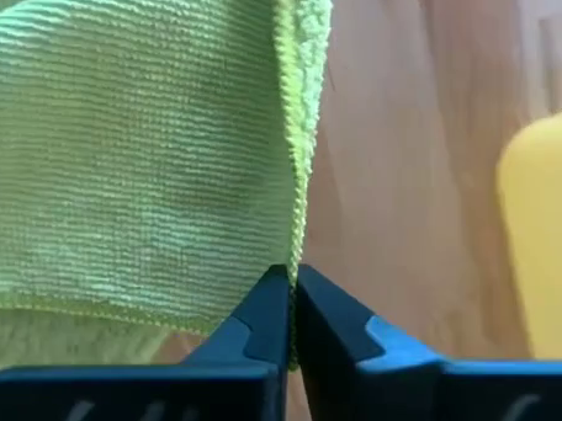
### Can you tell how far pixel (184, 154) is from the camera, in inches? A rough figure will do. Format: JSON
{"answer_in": 5}

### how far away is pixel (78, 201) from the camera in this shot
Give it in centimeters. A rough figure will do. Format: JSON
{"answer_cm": 12}

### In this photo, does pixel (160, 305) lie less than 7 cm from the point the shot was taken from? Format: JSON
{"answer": false}

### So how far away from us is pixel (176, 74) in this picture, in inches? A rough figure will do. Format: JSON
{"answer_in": 4}

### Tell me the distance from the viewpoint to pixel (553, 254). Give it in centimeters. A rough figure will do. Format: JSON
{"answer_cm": 17}

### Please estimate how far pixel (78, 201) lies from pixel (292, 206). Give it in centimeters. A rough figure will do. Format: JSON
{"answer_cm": 6}

